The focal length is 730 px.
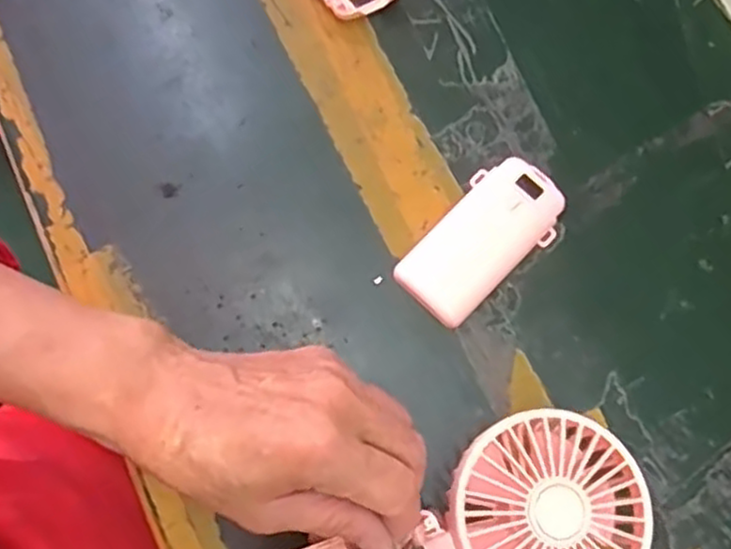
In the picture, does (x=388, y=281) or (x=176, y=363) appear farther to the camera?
(x=388, y=281)

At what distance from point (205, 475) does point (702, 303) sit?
26.8cm

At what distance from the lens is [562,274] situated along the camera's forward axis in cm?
38.1

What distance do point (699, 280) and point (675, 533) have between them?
0.13m

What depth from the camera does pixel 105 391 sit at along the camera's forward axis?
27.7cm

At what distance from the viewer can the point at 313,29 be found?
0.41 m

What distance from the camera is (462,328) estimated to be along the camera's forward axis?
37.3 cm

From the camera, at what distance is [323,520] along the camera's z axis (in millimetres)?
294

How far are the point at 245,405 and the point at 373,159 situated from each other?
169mm

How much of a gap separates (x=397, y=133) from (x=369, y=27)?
2.49 inches

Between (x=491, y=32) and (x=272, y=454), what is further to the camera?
(x=491, y=32)

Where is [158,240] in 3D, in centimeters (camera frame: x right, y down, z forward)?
(-10.6, -1.8, 38.1)

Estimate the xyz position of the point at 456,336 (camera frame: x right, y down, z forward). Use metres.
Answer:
(0.047, 0.032, 0.372)

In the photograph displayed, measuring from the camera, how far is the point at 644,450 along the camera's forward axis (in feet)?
1.18

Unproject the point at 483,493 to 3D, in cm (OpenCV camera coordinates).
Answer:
(5.1, 9.5, 31.1)

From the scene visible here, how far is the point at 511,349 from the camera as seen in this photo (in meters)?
0.37

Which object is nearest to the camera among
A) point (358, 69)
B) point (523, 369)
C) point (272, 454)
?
point (272, 454)

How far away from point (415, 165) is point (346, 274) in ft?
0.23

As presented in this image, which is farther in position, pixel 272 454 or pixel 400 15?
pixel 400 15

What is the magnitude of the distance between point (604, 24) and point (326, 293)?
0.22m

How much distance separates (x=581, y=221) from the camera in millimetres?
388

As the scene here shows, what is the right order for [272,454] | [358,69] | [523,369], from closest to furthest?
[272,454] < [523,369] < [358,69]

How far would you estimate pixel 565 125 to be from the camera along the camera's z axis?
402 millimetres
